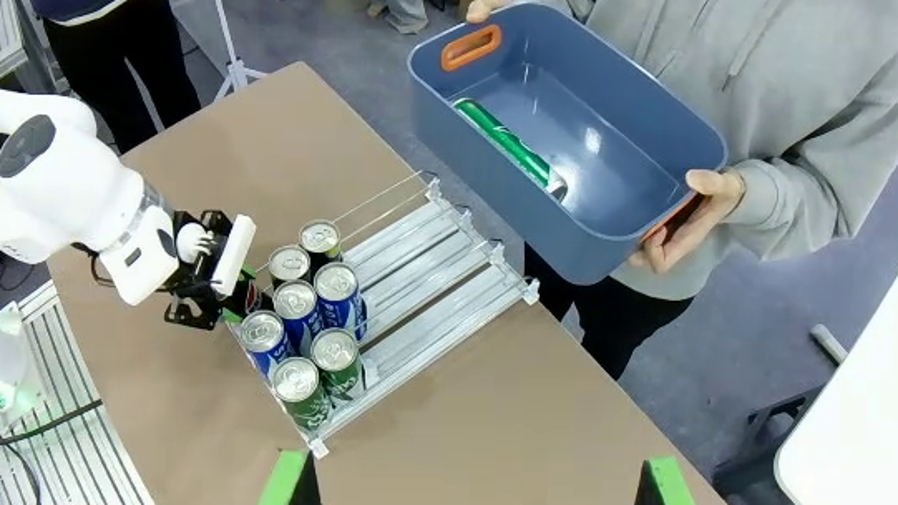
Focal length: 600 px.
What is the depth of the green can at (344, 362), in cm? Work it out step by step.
Physical span: about 4.6 cm
Edges: (321, 373), (358, 356)
Span in pixels = sqrt((358 - 321)^2 + (373 - 356)^2) = 41 px
Depth = focal length * physical span / span in pixels = 600 * 4.6 / 41 = 67.3 cm
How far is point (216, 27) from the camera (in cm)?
185.6
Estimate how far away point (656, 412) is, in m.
1.75
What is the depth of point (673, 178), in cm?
64.6
